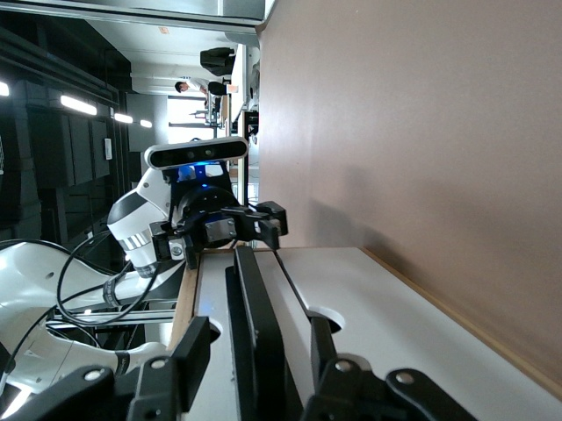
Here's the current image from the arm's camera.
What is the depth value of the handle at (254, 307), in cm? Looks like 16.7 cm.
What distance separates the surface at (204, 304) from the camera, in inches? 9.8 in or so.
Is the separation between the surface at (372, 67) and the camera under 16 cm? no
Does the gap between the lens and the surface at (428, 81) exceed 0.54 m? no
